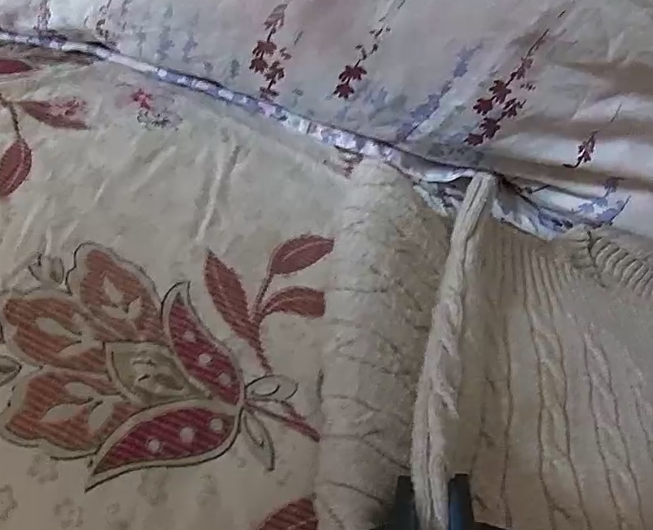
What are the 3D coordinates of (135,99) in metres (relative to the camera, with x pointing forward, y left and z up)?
(0.220, 0.094, 0.082)

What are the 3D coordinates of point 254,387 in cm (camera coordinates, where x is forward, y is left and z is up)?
(14.3, 2.2, -3.5)

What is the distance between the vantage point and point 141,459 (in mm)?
115

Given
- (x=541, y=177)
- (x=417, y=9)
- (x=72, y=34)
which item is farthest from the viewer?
(x=541, y=177)

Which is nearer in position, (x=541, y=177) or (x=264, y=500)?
(x=264, y=500)

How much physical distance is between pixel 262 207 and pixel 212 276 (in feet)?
0.149

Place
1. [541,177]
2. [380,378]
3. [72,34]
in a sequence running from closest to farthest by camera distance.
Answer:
[380,378] → [72,34] → [541,177]

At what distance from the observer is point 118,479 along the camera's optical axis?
10.8 cm

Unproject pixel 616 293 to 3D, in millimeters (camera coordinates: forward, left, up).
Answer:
(267, -174, -12)

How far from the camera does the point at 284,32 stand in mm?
198

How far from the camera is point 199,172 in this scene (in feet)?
0.660

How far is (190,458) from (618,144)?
9.62 inches

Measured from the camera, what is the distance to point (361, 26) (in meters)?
0.194

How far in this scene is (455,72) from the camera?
0.671 ft

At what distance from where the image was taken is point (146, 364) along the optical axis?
13.4cm

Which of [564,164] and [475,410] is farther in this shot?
[564,164]

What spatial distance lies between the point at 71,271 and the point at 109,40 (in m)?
0.132

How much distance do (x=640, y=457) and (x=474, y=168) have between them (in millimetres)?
169

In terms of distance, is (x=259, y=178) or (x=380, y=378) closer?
(x=380, y=378)

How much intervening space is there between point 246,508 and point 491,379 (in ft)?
0.310

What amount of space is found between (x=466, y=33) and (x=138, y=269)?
15.7 cm

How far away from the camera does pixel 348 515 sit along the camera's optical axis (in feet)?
0.377

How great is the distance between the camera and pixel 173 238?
171mm
